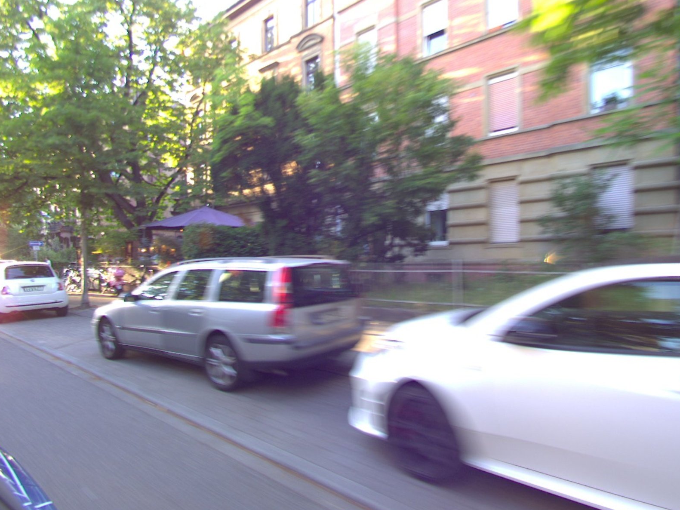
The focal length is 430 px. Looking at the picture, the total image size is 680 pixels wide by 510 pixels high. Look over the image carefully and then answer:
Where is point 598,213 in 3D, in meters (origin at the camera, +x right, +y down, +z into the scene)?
(6.77, -1.06, 11.07)

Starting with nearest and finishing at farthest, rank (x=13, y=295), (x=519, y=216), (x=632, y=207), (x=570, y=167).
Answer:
(x=13, y=295)
(x=632, y=207)
(x=570, y=167)
(x=519, y=216)

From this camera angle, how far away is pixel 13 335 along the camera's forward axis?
29.9 feet

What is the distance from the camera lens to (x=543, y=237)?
13.5 meters

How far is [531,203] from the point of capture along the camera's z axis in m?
13.8

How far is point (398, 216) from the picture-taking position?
10058 millimetres

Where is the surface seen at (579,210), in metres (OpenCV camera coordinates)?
(6.49, -1.16, 11.47)

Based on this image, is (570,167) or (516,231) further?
(516,231)

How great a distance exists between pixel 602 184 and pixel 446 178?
4.54m

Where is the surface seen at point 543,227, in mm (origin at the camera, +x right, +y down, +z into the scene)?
(6531, -865, 13598)

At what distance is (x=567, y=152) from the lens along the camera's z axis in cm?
1295

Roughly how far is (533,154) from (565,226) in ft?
8.26

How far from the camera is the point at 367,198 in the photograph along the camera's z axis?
34.5 ft

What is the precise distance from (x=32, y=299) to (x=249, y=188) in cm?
615

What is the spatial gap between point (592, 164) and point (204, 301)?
1213 centimetres

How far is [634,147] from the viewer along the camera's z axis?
38.6 ft

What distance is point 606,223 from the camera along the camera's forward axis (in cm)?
1240

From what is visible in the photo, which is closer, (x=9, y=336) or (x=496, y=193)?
(x=9, y=336)

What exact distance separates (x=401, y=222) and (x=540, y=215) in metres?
4.90

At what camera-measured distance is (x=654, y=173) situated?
1147 centimetres

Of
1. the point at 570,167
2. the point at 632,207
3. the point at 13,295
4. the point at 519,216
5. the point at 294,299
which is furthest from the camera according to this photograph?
the point at 519,216

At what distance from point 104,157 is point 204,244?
3.85 meters

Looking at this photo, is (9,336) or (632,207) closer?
(9,336)
